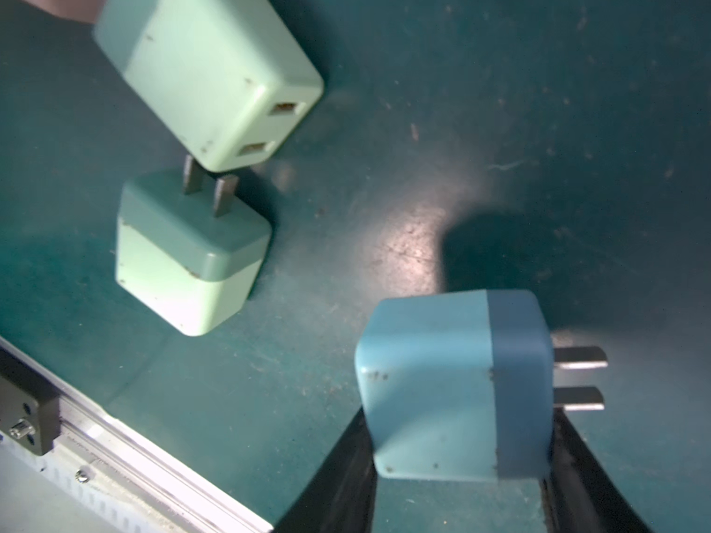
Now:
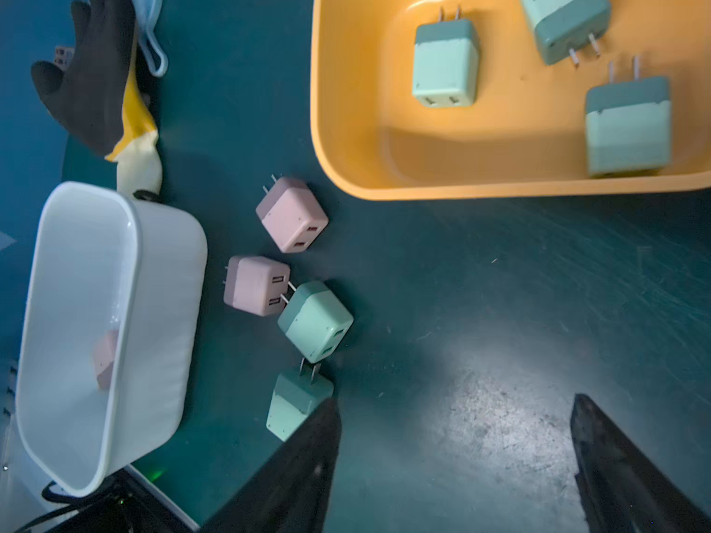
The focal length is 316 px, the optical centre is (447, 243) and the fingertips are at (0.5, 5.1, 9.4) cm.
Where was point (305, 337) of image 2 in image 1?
[182, 95]
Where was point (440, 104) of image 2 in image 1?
out of view
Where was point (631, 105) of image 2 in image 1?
out of view
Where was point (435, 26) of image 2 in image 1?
out of view
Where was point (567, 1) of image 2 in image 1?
out of view
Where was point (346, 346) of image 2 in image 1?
[304, 150]
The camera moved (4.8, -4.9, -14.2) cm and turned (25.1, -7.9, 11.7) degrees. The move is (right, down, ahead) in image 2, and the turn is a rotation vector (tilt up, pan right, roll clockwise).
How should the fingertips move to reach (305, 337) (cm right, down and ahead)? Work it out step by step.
In image 1: (182, 95)
Lens distortion: small
With the camera's turn undone = (182, 95) rotated by (-25.1, 7.9, -11.7) degrees = (254, 292)
Disparity in x = 254 − 305 = -51 px
Pixels from centre = 254 − 447 = -193 px
Depth = (focal length × move right − pixels from centre × move ahead) / disparity = (316 × 4.8 − (-193) × (-14.2)) / (-51) = (1516.8 − 2740.6) / (-51) = -1223.8 / (-51) = 24.0 cm
Right of the camera ≈ -10.8 cm
Down from the camera ≈ 6.7 cm
From the fingertips = (right, down, depth) − fingertips = (-10.8, 6.7, 24.0) − (0.5, 5.1, 9.4) = (-11.3, 1.6, 14.6) cm
Between the fingers? no
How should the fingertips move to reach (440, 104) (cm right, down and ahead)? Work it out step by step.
In image 1: out of view, so can't triangulate
Depth by eye ≈ 22.8 cm
Right of the camera ≈ -0.6 cm
Down from the camera ≈ -9.3 cm
From the fingertips = (right, down, depth) − fingertips = (-0.6, -9.3, 22.8) − (0.5, 5.1, 9.4) = (-1.1, -14.4, 13.4) cm
Between the fingers? no
